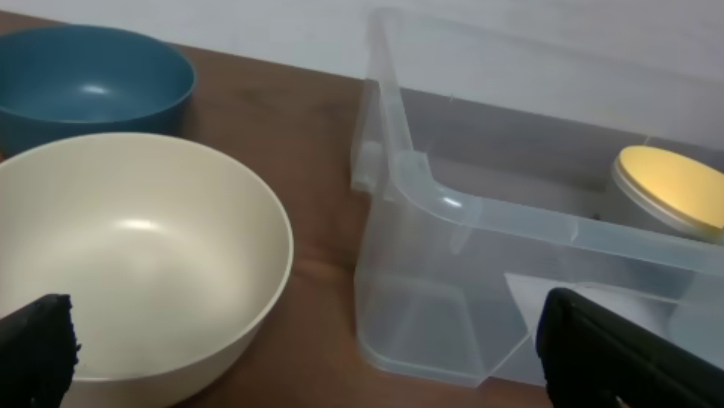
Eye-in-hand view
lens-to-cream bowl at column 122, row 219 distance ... 317 mm
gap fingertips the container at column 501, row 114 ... 412 mm
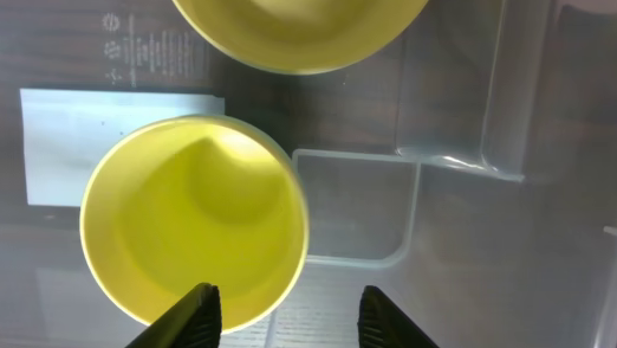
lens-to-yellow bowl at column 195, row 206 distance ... 218 mm
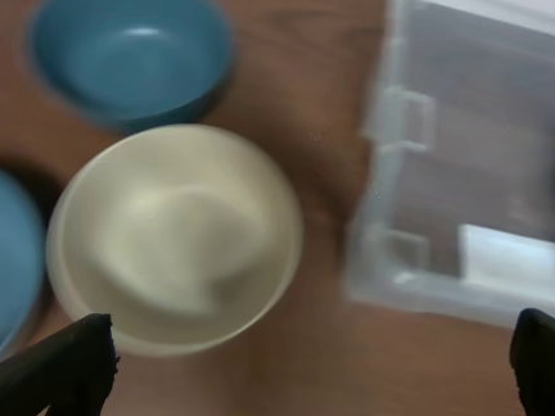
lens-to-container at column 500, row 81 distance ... 447 mm
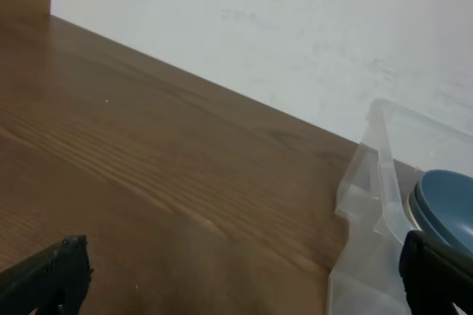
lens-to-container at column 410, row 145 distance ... 428 mm
